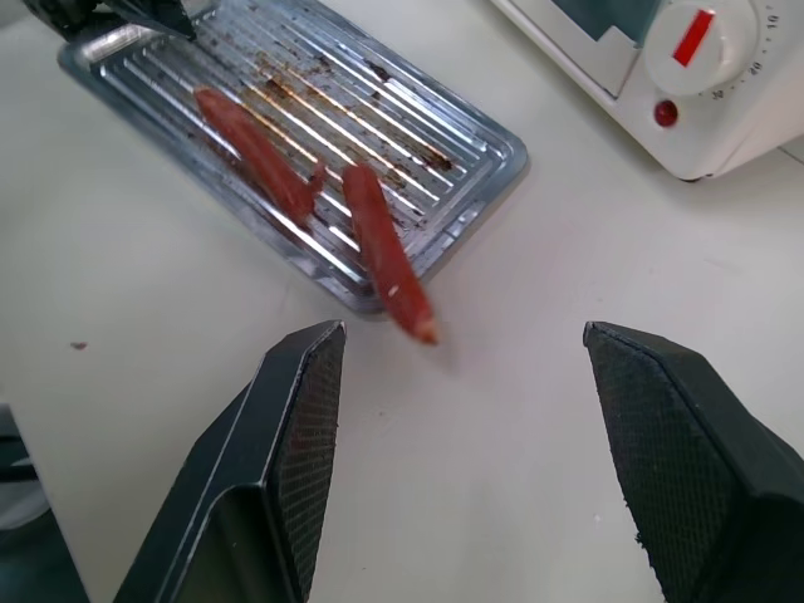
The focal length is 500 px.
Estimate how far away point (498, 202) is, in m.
0.264
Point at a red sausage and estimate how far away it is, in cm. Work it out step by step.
Position in the image: (397, 285)
Edge pixels: (367, 265), (403, 250)
Span in the image = √((403 - 367)² + (265 - 250)²) = 39 px
True span ≈ 1.8 cm
Distance from the camera = focal length · true span / span in the image = 500 · 1.8 / 39 = 23.1 cm
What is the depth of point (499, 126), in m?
0.287
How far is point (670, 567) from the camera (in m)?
0.069
